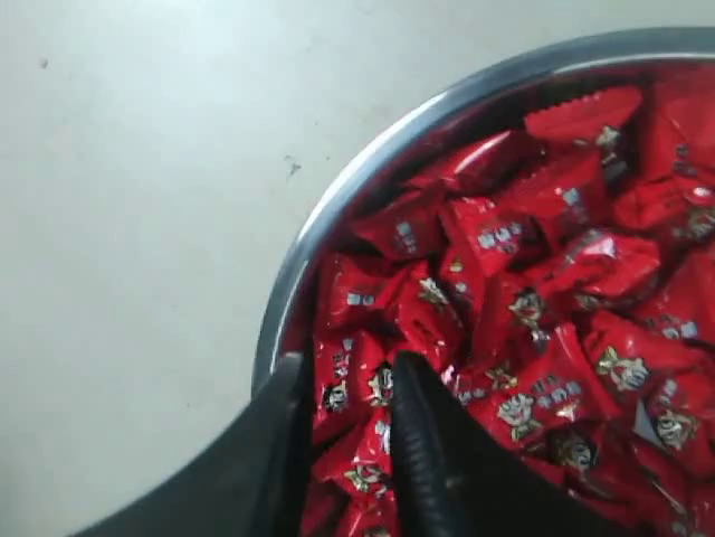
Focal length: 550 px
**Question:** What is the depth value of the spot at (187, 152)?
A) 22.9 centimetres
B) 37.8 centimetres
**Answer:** A)

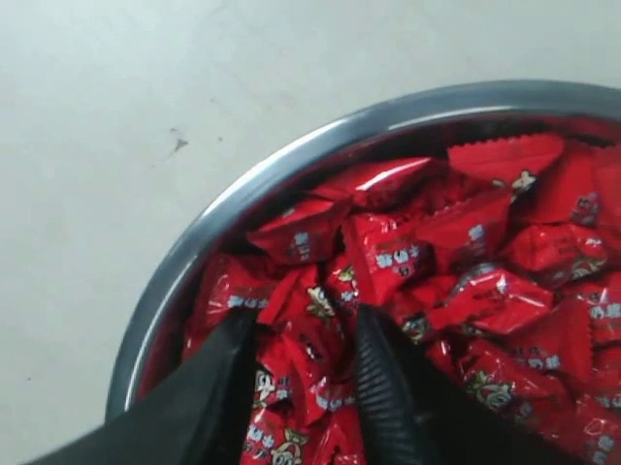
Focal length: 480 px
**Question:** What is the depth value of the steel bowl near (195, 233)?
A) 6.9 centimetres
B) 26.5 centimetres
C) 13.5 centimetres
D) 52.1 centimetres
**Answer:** C)

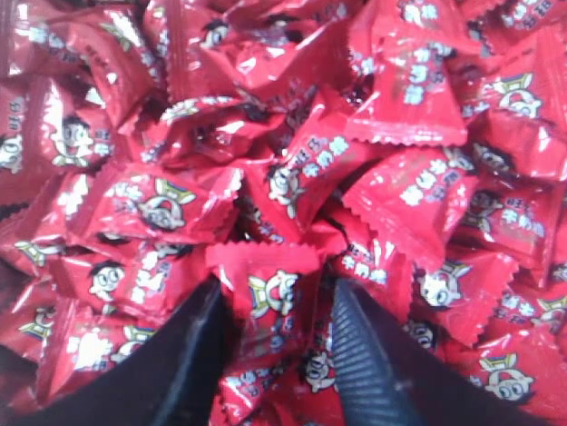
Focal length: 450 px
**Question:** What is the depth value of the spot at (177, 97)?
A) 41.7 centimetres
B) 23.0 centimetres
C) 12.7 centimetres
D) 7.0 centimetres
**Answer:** C)

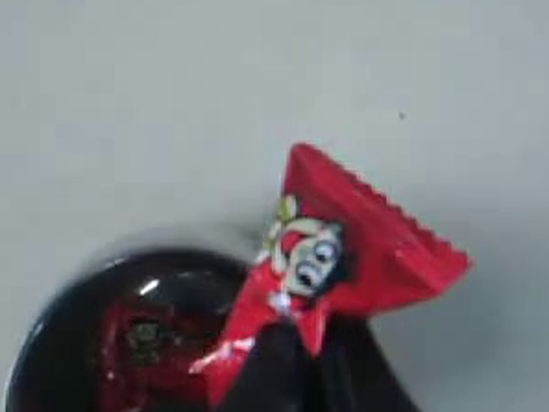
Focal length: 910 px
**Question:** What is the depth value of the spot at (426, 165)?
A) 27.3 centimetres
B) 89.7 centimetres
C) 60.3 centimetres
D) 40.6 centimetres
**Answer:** A)

